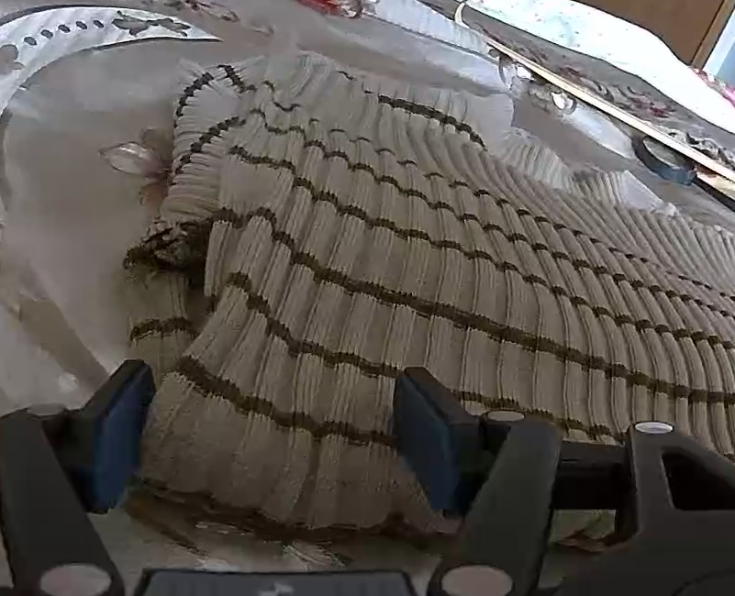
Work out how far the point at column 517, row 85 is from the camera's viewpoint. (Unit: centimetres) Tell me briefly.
Approximately 56.0 cm.
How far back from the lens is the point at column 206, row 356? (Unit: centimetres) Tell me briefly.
Estimated at 16.0 cm.
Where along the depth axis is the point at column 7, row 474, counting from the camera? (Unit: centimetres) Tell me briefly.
Close to 7.6 cm.
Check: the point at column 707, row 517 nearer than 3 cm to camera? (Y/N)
N
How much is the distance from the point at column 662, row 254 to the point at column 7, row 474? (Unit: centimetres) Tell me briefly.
About 30.9 cm, straight-line.
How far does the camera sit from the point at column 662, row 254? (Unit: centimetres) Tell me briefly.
Roughly 31.6 cm from the viewpoint.
